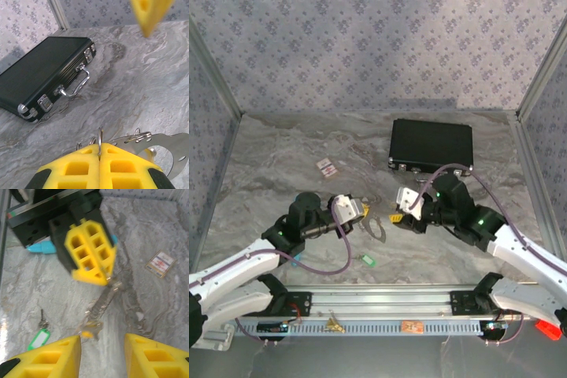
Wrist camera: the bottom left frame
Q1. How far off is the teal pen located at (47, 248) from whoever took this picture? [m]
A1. About 0.387 m.

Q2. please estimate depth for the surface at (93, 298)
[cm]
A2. About 35.4 cm.

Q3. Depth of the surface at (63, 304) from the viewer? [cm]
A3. About 33.6 cm.

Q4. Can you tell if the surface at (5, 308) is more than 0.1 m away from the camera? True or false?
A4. True.

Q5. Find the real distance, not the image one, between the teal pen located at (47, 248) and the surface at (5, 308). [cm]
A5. About 16.9 cm.

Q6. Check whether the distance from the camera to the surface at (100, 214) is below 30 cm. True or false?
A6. True.

